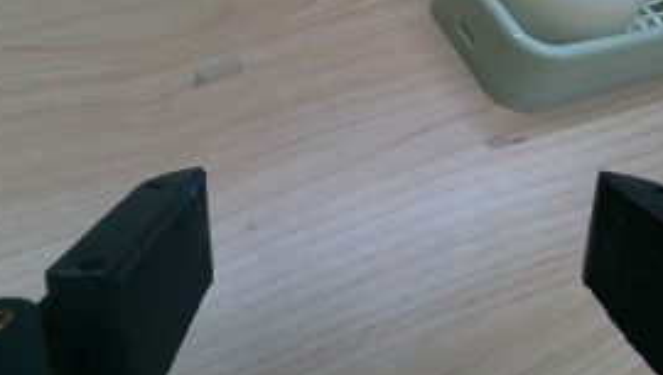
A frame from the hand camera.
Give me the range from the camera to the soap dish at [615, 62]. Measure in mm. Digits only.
222
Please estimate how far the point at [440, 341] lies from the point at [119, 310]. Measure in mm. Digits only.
132
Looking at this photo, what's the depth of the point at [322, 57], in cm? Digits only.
24.0
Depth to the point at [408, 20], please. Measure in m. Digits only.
0.258
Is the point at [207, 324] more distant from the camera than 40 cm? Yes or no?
no
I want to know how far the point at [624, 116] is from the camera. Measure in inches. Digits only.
9.4
